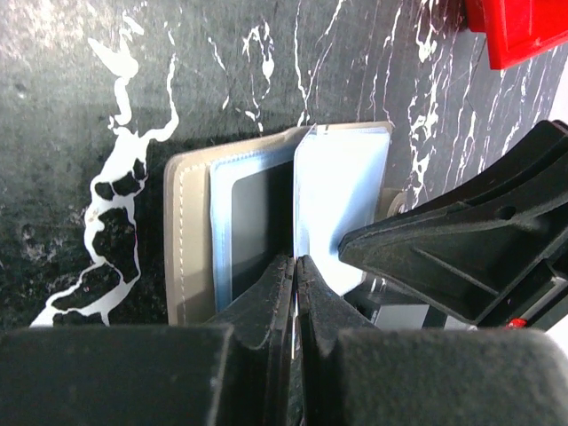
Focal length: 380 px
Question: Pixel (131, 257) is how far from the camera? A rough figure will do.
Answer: 13 centimeters

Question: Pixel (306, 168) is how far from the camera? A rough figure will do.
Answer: 16 centimeters

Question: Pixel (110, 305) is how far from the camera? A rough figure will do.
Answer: 12 centimeters

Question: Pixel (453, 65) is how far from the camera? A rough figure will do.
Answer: 27 centimeters

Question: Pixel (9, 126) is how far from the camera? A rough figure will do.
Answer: 9 centimeters

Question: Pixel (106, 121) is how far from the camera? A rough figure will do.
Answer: 11 centimeters

